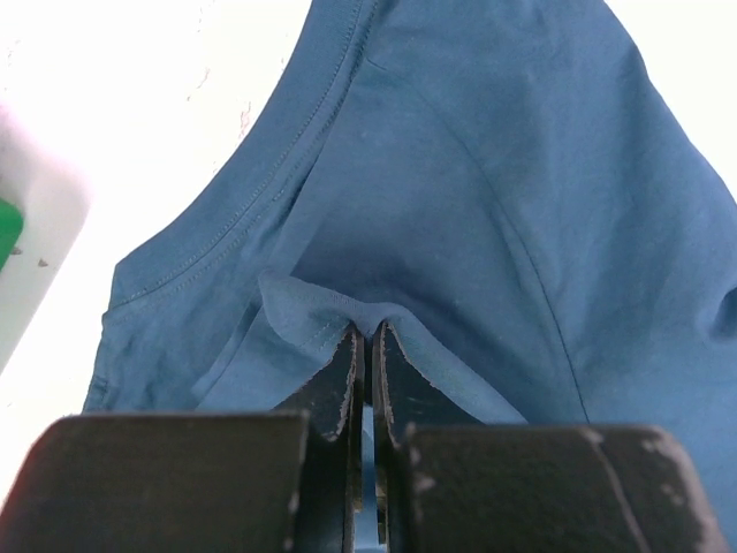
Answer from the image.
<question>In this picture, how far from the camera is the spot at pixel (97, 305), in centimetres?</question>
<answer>Approximately 21 centimetres.</answer>
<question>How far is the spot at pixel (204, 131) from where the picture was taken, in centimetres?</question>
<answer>Approximately 19 centimetres.</answer>
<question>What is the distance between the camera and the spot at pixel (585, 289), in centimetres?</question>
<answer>It's roughly 20 centimetres from the lens.</answer>
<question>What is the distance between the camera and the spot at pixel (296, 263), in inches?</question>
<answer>Its depth is about 8 inches.</answer>
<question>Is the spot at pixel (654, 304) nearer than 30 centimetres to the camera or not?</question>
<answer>Yep</answer>
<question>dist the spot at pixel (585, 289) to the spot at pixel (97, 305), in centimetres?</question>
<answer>Approximately 22 centimetres.</answer>
